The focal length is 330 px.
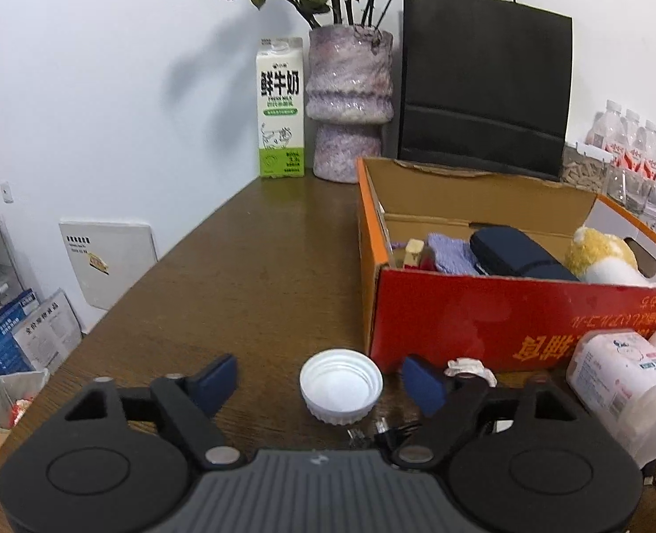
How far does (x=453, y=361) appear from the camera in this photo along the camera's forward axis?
0.156 meters

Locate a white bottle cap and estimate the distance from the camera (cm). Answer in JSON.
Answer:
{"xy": [341, 391], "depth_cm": 15.1}

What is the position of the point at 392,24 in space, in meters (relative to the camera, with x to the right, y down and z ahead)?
(0.112, -0.413, 0.445)

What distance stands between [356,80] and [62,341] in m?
1.321

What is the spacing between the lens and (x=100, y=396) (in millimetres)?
75

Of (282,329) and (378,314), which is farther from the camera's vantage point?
(282,329)

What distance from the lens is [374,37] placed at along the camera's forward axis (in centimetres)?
37.4

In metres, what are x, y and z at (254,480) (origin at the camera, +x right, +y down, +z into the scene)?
(-0.013, 0.039, 0.050)

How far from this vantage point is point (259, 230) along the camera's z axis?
1.131 feet

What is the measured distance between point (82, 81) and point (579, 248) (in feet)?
3.330

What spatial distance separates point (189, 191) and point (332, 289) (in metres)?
0.559

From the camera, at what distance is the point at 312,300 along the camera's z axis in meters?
0.242

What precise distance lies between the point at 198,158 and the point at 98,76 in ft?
1.226

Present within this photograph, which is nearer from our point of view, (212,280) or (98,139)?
(212,280)

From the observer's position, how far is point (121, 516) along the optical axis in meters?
0.033

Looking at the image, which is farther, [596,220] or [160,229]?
[160,229]

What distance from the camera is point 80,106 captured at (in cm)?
60.1

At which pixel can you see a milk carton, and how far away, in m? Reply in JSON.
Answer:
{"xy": [280, 110], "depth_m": 0.466}

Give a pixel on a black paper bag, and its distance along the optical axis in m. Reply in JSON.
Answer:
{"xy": [485, 79], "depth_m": 0.377}

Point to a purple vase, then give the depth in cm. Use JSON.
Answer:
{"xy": [350, 101], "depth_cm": 41.8}

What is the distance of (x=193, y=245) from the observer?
315mm

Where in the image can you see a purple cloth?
(449, 253)

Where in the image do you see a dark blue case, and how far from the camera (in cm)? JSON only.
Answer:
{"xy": [518, 251], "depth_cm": 24.3}
